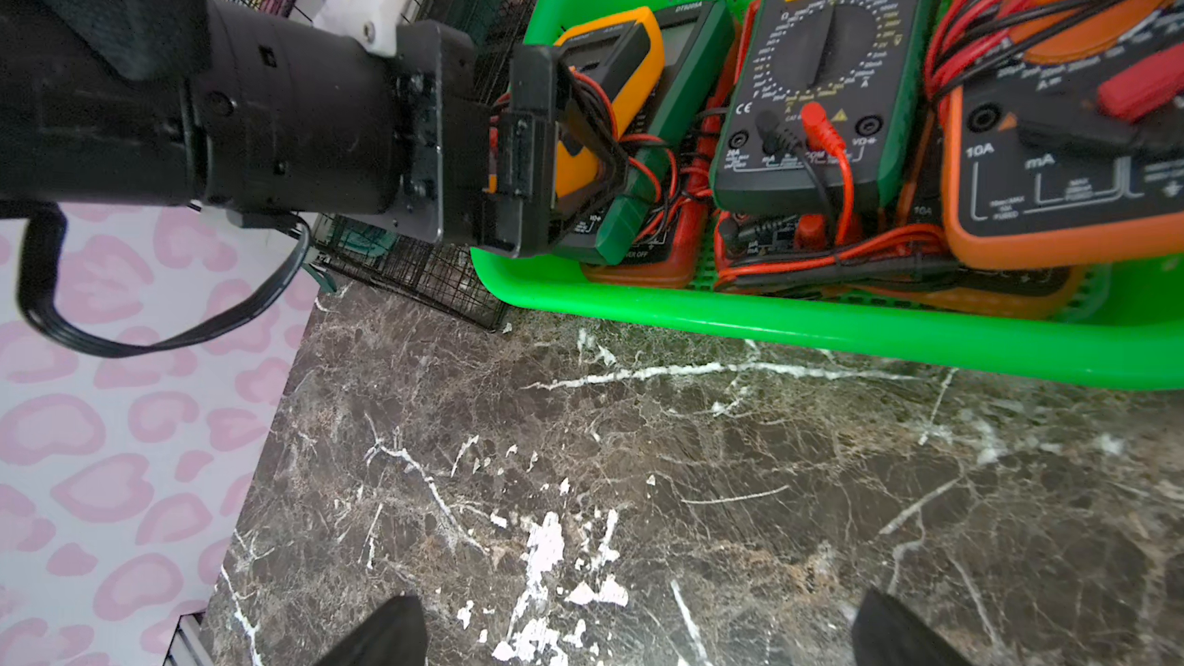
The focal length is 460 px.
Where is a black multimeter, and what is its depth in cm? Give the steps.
Position in the image: (844, 22)
Edge pixels: (747, 61), (917, 97)
Size in the image = √((917 - 747)² + (97 - 61)²) = 174 px
Physical size ≈ 8.2 cm
Distance from the camera = focal length · physical size / size in the image = 460 · 8.2 / 174 = 21.7 cm
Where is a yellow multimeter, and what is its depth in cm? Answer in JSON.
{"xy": [612, 48], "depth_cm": 24.9}
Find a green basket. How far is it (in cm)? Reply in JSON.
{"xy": [1158, 329], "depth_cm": 13.1}
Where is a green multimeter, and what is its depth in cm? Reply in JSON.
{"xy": [694, 25], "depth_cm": 28.4}
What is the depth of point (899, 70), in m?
0.19
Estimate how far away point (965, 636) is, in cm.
20.8
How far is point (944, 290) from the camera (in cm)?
20.3
